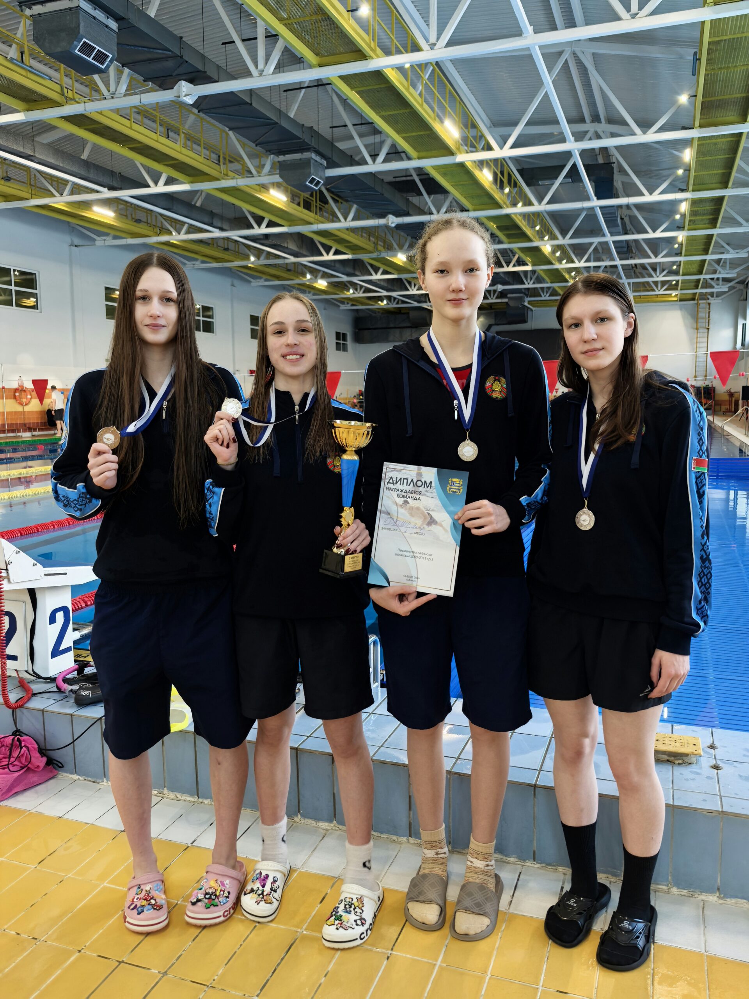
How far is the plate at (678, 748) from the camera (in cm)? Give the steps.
Opposite edges: (654, 746), (701, 752)
Real size ≈ 15.5 cm
Size in the image = √((701 − 654)² + (752 − 746)²) = 47 px
Focal length ≈ 780 px
Distance from the camera = focal length × real size ÷ size in the image = 780 × 15.5 ÷ 47 = 257.2 cm
